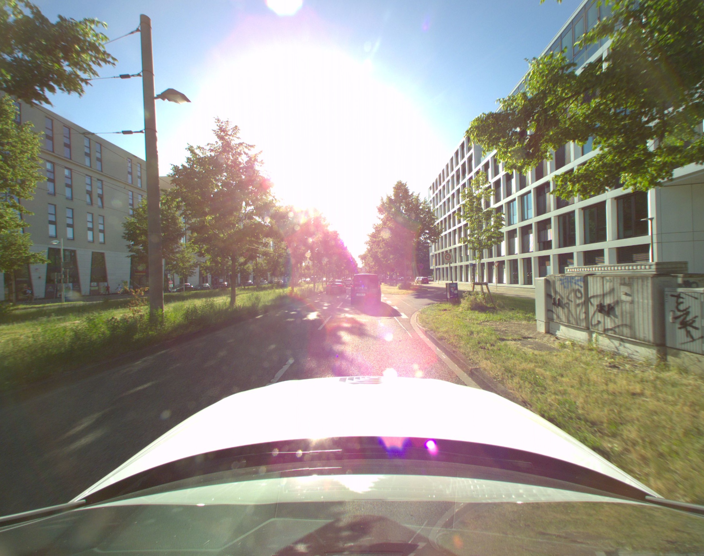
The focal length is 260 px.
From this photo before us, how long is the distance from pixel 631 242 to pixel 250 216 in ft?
75.4

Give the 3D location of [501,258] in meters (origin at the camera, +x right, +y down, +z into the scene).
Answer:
(18.14, -2.26, 33.07)

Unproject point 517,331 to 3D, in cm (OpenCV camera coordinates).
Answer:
(402, 137, 660)

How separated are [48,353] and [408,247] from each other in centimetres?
3041

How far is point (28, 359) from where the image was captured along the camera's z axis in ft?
14.1

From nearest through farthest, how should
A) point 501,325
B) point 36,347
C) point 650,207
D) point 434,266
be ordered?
point 36,347 < point 501,325 < point 650,207 < point 434,266

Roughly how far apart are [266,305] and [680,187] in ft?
78.8

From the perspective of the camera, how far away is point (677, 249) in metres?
15.3

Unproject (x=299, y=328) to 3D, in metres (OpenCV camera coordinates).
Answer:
(-1.74, 1.56, 7.98)

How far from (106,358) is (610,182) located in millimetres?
8898

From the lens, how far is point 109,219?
144 feet

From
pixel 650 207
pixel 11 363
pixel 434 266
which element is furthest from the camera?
pixel 434 266

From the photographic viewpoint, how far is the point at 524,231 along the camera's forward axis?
28893 millimetres

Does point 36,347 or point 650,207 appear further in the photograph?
point 650,207

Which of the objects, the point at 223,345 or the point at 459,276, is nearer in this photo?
the point at 223,345

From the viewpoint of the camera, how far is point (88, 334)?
5347 mm

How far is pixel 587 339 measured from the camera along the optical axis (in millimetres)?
5313

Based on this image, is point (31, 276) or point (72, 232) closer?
point (31, 276)

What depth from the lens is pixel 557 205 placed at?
23.6m

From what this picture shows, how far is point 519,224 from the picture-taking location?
2903 centimetres

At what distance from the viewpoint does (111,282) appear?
43.8 meters

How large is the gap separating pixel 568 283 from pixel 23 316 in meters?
20.4

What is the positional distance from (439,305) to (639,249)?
14.7 m
